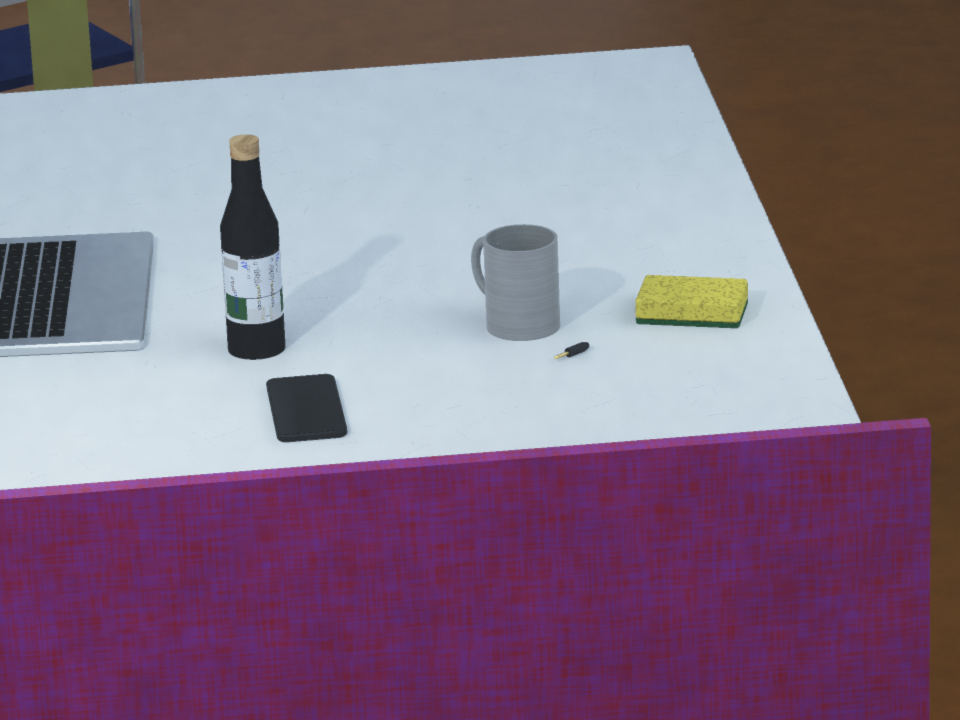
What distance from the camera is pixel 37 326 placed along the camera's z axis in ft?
15.20

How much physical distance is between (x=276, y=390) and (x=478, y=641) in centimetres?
48.6

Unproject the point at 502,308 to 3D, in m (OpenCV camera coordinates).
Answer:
(0.023, -0.053, 4.576)

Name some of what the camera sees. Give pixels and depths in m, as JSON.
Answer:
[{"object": "phone", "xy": [306, 408], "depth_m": 4.427}, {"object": "bottle", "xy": [251, 259], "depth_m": 4.520}]

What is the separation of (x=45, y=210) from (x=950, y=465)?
5.599 ft

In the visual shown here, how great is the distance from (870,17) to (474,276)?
3.40 m

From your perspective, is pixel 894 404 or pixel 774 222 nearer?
pixel 894 404

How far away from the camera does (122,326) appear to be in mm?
4627

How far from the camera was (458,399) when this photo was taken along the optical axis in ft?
14.61

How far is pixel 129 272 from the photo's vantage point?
4.76 meters

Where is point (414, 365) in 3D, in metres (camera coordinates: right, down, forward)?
(-0.067, 0.006, 4.536)

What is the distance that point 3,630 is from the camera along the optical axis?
13.246 feet

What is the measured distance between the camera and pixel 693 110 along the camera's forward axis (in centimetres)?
518.8

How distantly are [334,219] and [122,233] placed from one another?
237mm

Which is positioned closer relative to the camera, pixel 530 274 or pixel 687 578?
pixel 687 578

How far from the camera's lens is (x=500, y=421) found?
4402 millimetres

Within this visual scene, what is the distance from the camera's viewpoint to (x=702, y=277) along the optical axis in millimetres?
4651

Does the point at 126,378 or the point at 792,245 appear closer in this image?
the point at 126,378
